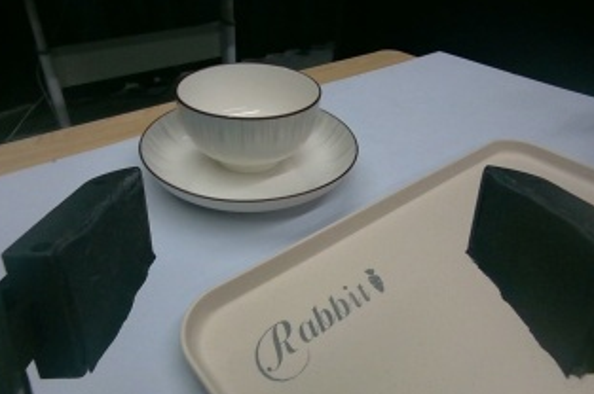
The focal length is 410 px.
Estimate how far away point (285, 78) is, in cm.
37.0
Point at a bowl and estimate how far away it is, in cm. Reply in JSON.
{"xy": [247, 103], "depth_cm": 38.6}
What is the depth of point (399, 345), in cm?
22.7
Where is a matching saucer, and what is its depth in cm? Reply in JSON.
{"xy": [308, 177], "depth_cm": 35.2}
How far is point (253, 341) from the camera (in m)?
0.226
